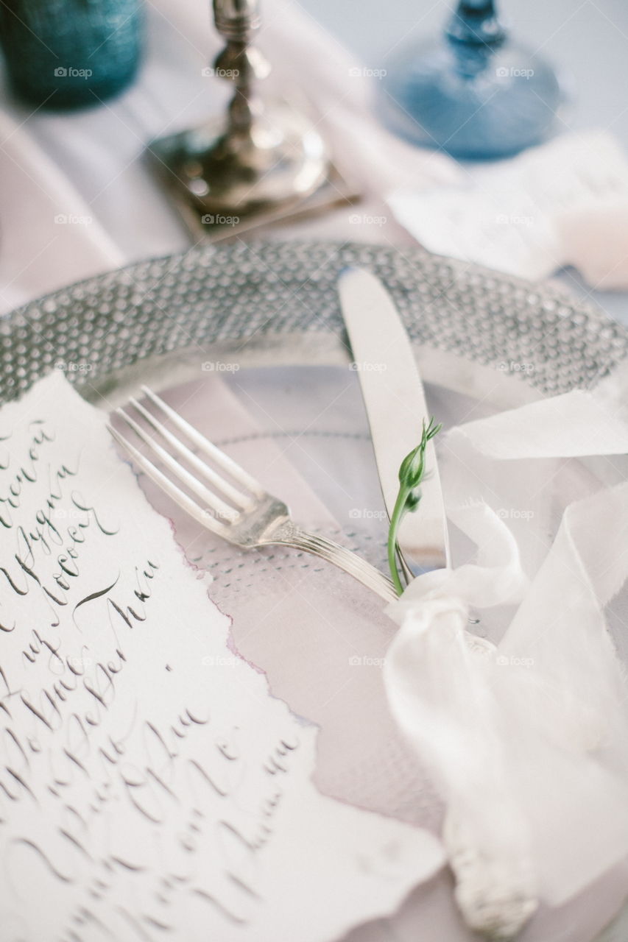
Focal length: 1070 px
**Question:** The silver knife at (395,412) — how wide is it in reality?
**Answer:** ~18 millimetres

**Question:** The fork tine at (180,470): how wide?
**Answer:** ~3 millimetres

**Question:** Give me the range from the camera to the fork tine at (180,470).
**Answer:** ~319 millimetres

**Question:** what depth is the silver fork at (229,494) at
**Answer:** ~317 millimetres

